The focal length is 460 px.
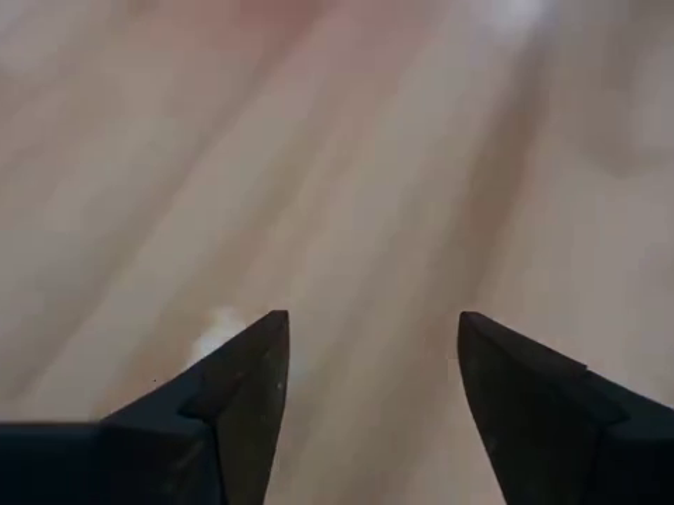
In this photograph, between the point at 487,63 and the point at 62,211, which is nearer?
the point at 62,211

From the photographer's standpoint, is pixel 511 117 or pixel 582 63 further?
pixel 582 63

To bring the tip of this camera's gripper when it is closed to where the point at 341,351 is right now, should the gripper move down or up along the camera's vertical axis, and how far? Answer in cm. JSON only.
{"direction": "down", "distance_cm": 2.1}

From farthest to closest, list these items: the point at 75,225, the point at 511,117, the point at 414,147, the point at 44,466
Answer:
1. the point at 511,117
2. the point at 414,147
3. the point at 75,225
4. the point at 44,466

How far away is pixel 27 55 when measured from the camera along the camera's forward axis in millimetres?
193

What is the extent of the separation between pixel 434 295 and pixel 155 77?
16.2cm

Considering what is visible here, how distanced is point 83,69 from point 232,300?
0.400ft

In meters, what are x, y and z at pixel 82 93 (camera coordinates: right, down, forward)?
(-0.109, -0.068, 0.194)

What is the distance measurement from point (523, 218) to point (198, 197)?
16.6 centimetres

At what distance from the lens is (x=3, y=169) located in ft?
0.571

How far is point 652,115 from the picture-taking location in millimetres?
309

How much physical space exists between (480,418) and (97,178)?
0.168m

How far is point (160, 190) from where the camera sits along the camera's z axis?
189 millimetres

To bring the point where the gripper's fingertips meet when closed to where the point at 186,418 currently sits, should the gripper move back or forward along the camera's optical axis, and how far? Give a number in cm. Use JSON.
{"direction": "back", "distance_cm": 5.0}

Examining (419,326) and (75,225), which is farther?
(419,326)

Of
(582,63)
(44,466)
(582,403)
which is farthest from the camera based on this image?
(582,63)

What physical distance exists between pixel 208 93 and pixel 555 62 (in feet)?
0.741

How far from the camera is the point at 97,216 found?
0.178 metres

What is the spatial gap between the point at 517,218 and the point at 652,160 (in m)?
0.127

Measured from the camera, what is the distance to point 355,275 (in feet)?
0.663

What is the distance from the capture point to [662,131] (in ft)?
1.004

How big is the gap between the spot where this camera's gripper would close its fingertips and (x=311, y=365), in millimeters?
80

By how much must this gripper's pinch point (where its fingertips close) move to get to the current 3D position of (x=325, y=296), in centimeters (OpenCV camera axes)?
(-1.6, -0.1, 8.5)

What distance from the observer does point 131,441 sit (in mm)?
40

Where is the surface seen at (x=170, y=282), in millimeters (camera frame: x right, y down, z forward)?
(-65, 12, 178)

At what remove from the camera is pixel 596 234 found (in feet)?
0.834

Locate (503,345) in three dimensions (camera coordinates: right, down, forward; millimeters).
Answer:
(31, 18, 85)
